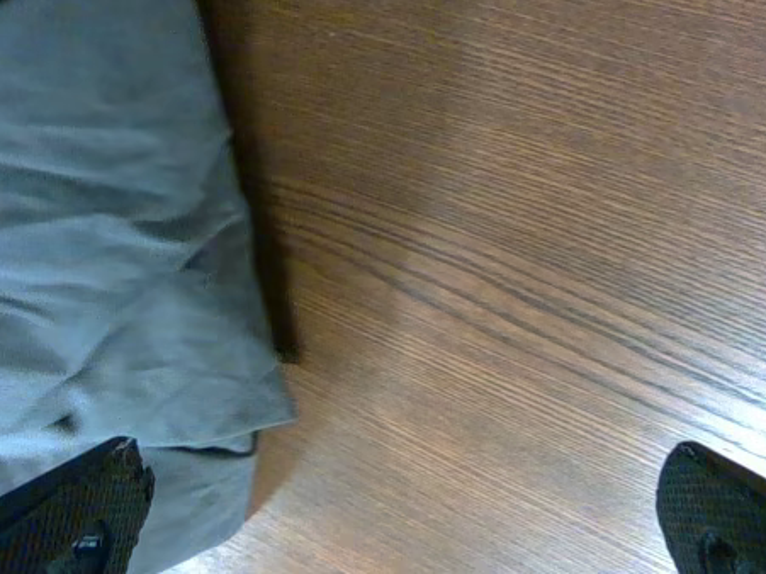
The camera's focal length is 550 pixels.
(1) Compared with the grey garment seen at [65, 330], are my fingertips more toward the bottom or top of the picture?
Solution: bottom
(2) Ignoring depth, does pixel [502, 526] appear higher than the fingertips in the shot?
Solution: no
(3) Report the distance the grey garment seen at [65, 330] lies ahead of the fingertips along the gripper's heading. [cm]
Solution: 11.6 cm
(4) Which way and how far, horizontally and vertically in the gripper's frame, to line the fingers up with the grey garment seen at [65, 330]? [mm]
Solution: 136 mm left and 43 mm down
